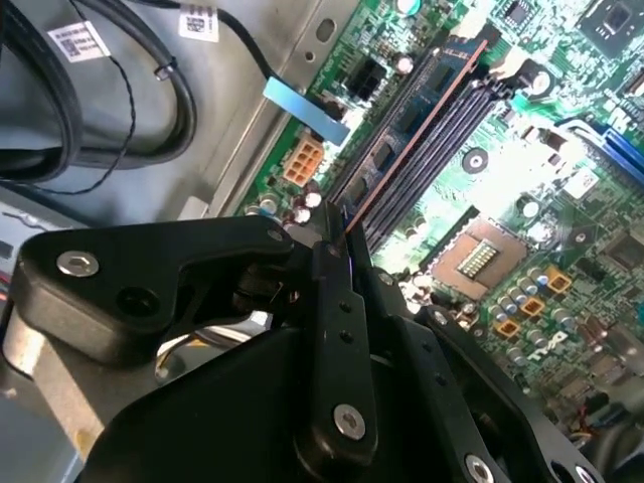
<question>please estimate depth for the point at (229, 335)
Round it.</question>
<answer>9 inches</answer>
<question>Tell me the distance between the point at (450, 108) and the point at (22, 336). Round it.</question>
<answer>6 inches</answer>
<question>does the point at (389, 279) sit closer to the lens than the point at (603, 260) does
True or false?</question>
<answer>true</answer>
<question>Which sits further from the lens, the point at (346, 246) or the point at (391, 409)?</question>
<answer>the point at (346, 246)</answer>
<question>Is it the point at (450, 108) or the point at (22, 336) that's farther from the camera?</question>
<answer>the point at (450, 108)</answer>
